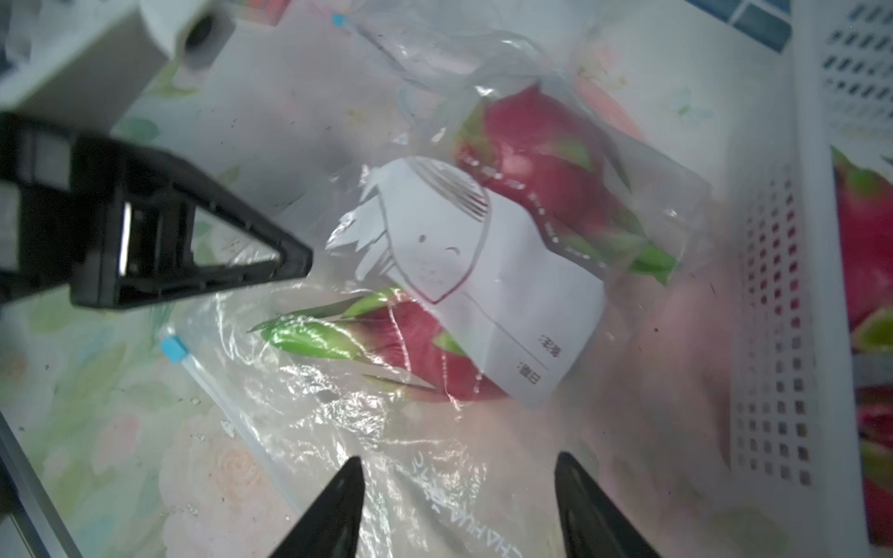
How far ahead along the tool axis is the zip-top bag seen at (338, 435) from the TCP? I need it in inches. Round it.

4in.

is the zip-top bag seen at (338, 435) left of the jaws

Yes.

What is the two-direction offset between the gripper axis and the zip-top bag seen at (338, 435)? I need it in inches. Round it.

Left 3in / down 4in.

